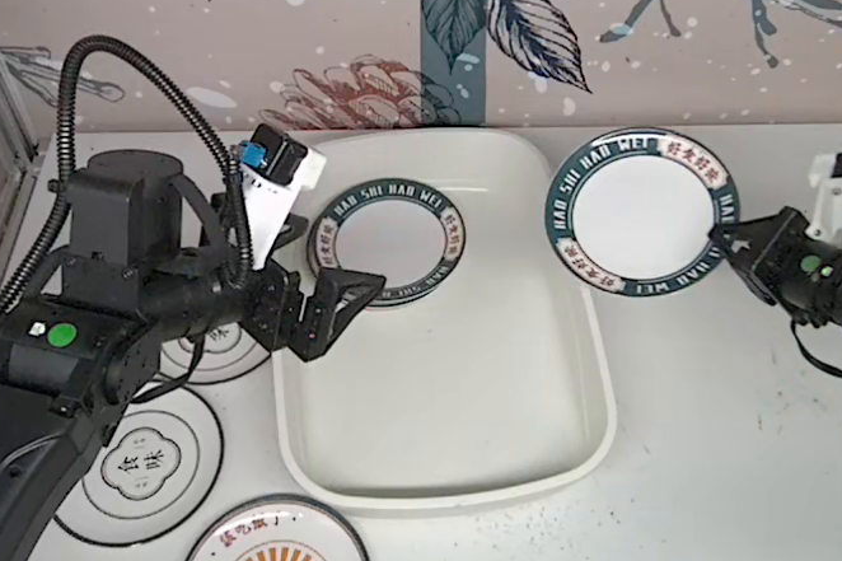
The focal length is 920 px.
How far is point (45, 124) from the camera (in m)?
1.255
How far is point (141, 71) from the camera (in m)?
0.595
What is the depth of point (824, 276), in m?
0.726
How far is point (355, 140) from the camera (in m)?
1.115
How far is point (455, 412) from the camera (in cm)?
96.2
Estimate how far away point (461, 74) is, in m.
1.207
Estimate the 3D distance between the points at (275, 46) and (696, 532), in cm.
74.2
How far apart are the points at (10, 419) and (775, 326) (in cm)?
82.3
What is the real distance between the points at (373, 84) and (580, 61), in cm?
27.2
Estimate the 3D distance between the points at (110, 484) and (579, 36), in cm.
75.6
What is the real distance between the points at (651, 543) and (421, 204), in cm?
46.3
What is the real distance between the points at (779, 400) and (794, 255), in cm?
29.4
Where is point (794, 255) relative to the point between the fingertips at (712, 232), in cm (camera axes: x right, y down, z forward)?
3.3, 1.7, -10.5
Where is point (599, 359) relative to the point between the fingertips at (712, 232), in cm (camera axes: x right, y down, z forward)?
-9.4, 12.7, 5.6
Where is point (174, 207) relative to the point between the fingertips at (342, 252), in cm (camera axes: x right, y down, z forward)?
-9.1, -3.3, -15.7
